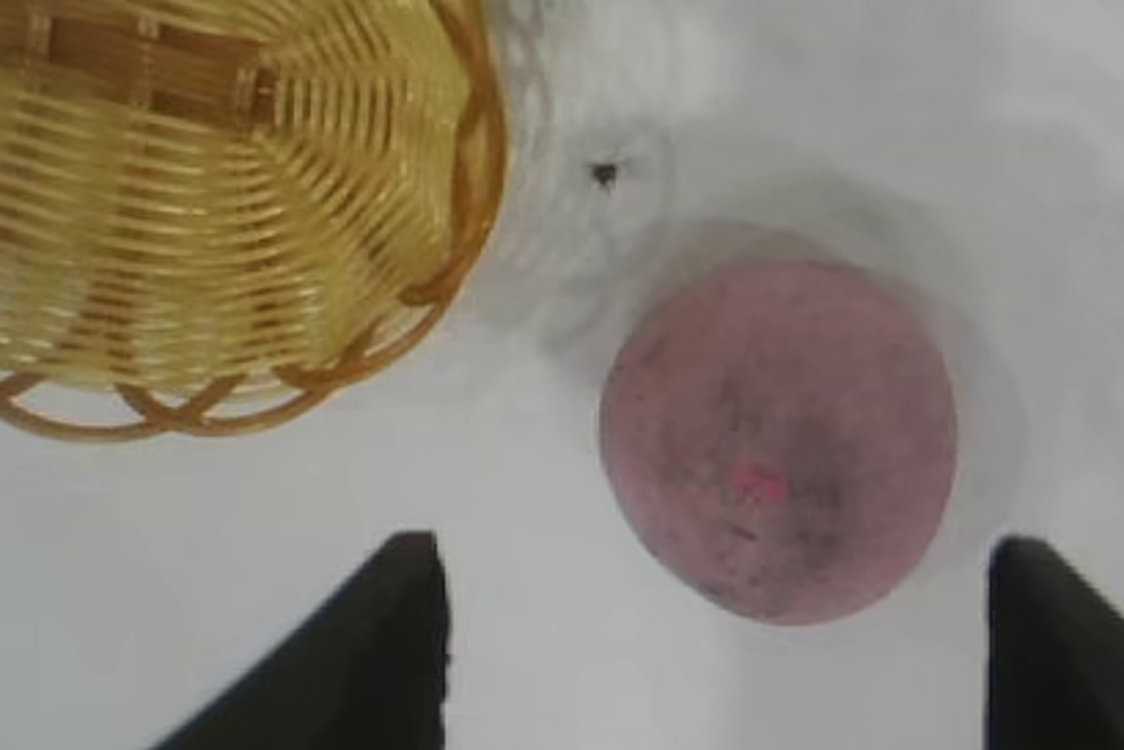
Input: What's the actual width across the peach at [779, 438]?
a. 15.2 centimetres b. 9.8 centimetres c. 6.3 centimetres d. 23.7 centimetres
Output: c
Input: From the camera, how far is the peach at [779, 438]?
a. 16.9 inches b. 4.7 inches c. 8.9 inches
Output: c
